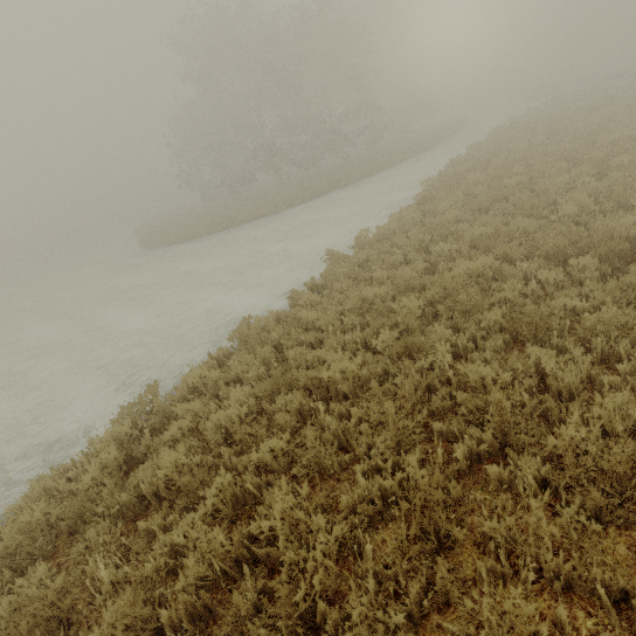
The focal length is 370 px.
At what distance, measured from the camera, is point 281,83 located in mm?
30541

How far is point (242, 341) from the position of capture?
25.3 feet

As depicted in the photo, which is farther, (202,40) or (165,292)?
(202,40)

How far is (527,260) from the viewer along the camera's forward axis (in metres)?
7.84

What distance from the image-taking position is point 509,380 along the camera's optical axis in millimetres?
4370

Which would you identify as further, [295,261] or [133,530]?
[295,261]

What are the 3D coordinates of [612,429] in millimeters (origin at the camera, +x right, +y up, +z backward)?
(2909, -1090, -3624)

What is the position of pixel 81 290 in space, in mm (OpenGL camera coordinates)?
(-14155, 1754, -23148)

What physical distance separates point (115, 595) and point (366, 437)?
3.03 m

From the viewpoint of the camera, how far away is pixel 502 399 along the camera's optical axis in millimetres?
3981

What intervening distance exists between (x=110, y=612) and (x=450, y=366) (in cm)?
477

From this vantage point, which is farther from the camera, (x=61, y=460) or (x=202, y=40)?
(x=202, y=40)

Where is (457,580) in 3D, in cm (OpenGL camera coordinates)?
(114, -210, -310)

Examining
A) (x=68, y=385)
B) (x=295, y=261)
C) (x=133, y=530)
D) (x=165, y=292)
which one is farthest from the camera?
(x=165, y=292)

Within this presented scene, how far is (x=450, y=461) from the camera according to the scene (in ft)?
14.0

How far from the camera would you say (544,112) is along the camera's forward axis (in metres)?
26.4

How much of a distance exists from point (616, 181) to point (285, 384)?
29.9ft

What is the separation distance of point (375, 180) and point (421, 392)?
79.0 feet

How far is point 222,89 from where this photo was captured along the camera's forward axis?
112 feet

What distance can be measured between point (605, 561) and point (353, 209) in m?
18.7

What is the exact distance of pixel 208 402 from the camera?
6703 mm

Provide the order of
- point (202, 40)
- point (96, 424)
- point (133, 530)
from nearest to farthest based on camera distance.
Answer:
point (133, 530), point (96, 424), point (202, 40)
